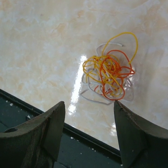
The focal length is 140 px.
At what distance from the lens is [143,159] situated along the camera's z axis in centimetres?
6.6

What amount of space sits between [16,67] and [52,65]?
0.109 m

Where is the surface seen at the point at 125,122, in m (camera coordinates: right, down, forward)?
(0.030, 0.028, 0.097)

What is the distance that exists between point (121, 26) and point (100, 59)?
6.7 cm

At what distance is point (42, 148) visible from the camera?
8.0cm

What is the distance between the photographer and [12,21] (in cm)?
34.0

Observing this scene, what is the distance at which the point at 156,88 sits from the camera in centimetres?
19.5

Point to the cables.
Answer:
(108, 75)

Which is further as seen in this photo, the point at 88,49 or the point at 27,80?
the point at 27,80

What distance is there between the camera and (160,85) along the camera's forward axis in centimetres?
19.2

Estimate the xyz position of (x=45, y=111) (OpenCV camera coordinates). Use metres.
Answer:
(-0.084, 0.058, 0.300)

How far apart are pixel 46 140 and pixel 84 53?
0.188 m

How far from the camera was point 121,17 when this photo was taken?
0.711 ft

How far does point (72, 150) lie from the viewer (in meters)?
0.266

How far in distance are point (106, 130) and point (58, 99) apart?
113mm

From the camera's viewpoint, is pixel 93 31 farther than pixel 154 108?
Yes

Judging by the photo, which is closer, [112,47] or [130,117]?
[130,117]

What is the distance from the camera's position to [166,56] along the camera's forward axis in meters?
0.188
